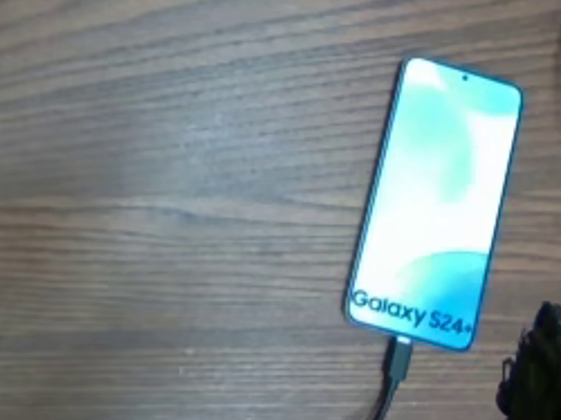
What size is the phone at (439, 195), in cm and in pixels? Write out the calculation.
Physical size ≈ 15.6 cm
Edge pixels: (405, 336), (469, 72)
Size in the image = sqrt((469 - 405)^2 + (336 - 72)^2) = 272 px
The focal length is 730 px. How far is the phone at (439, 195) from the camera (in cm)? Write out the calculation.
Depth = focal length * physical size / size in the image = 730 * 15.6 / 272 = 41.9 cm
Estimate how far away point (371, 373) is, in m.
0.407
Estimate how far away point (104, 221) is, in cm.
40.7
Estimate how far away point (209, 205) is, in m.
0.413
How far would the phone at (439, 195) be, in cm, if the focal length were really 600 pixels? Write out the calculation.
Depth = focal length * physical size / size in the image = 600 * 15.6 / 272 = 34.4 cm
